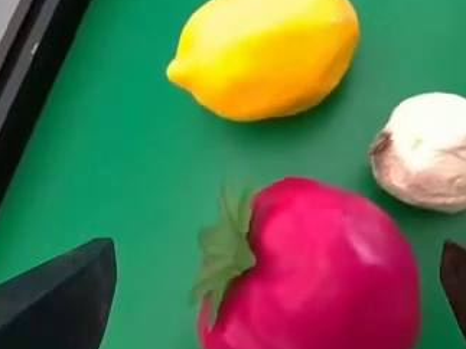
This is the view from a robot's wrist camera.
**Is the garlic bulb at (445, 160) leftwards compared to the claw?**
No.

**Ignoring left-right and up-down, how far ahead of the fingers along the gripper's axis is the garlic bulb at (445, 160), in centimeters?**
4

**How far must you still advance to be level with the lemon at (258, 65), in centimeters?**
6

